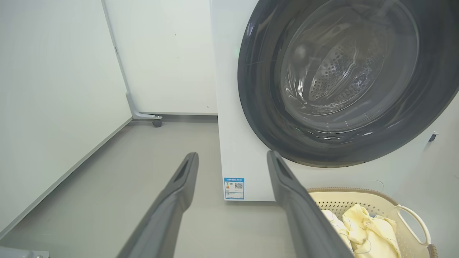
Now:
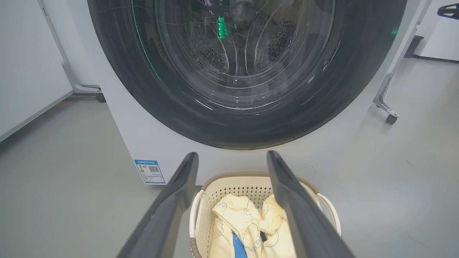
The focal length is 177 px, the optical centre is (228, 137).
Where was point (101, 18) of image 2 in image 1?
[248, 68]
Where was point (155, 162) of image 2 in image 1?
[242, 180]
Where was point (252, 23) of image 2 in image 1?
[341, 66]
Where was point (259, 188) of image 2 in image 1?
[337, 203]
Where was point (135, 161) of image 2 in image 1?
[225, 179]
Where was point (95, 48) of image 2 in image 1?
[225, 88]
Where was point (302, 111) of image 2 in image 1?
[386, 135]
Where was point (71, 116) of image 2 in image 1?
[132, 140]
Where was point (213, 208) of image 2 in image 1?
hidden
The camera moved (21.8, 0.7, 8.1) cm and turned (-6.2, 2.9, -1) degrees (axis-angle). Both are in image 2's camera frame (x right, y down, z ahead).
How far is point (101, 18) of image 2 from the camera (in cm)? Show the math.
Same point in image 1: (248, 68)
Lens distortion: too large to triangulate
Estimated depth ≈ 25.8 cm
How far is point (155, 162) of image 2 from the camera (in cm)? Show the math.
Same point in image 1: (242, 180)
Lens distortion: small
Corrected for the turn = (242, 180) rotated by (6.2, -2.9, 1) degrees = (232, 160)
Shift in x = 232 - 155 = 77 px
Pixels from centre = 232 - 228 = 4 px
Depth = (focal length * move right - pixels from centre * move ahead) / shift = (177 * 21.8 - 4 * 8.1) / 77 = (3858.6 - 32.4) / 77 = 3826.2 / 77 = 49.7 cm
